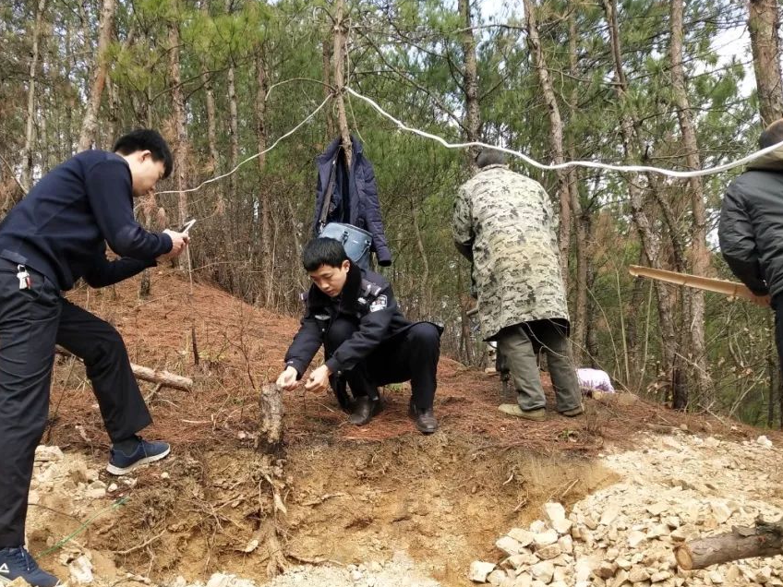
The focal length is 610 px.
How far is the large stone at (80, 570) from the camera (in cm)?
260.9
